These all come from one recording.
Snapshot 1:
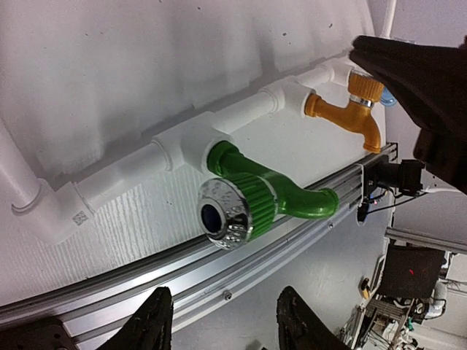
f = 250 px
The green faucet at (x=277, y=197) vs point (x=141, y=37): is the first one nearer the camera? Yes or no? yes
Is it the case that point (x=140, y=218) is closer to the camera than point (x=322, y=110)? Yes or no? yes
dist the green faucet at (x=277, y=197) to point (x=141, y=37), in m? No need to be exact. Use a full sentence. The green faucet at (x=277, y=197) and point (x=141, y=37) are 0.19 m apart.
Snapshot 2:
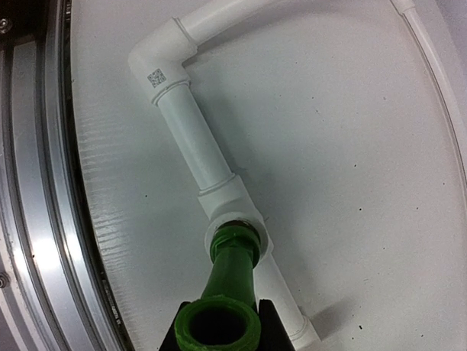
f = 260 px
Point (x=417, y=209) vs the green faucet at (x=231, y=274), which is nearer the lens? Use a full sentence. The nearer to the camera, of point (x=417, y=209) and the green faucet at (x=231, y=274), is the green faucet at (x=231, y=274).
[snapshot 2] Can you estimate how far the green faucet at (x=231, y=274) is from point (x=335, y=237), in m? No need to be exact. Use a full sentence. The segment joining point (x=335, y=237) and the green faucet at (x=231, y=274) has a length of 0.18 m.
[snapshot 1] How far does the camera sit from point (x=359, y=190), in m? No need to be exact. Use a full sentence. The distance between the lens and point (x=359, y=190) is 0.49 m.
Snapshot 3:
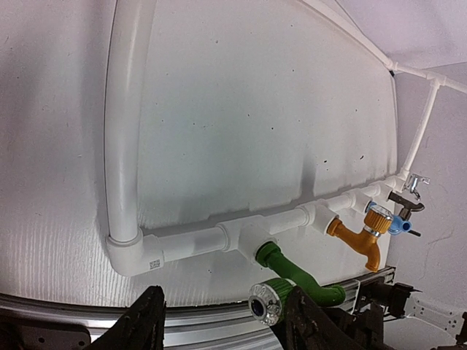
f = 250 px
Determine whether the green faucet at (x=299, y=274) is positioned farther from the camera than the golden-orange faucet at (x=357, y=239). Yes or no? no
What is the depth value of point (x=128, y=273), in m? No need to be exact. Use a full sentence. The estimated depth of point (x=128, y=273) from the camera is 0.20 m.
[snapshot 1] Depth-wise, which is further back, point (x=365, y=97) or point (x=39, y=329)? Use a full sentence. Of point (x=365, y=97) and point (x=39, y=329), the camera is farther from point (x=365, y=97).
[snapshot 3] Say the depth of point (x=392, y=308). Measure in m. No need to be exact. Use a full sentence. Relative to the camera, point (x=392, y=308) sits at a depth of 0.46 m.
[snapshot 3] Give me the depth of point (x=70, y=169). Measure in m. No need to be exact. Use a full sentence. The distance from the camera to point (x=70, y=169) is 0.20 m.
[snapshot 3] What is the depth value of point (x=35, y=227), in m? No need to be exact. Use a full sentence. The z-distance from the camera to point (x=35, y=227) is 0.17 m.
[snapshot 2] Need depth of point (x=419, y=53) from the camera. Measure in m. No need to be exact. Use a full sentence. Point (x=419, y=53) is at a depth of 0.33 m.
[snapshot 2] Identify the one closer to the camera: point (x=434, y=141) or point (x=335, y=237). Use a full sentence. Between point (x=434, y=141) and point (x=335, y=237), the lens is nearest to point (x=335, y=237).
